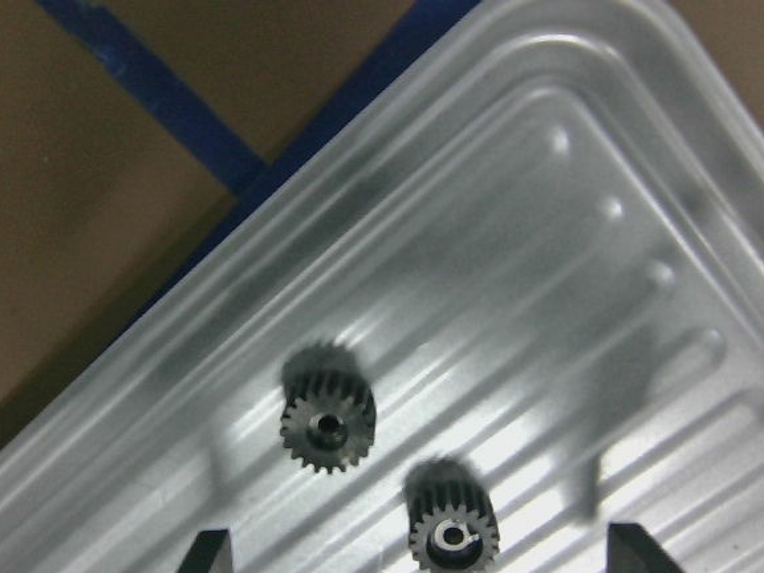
L/R of the ribbed silver tray at pixel (580, 265) w.r.t. gripper = right
the ribbed silver tray at pixel (580, 265) depth (cm) = 13.5
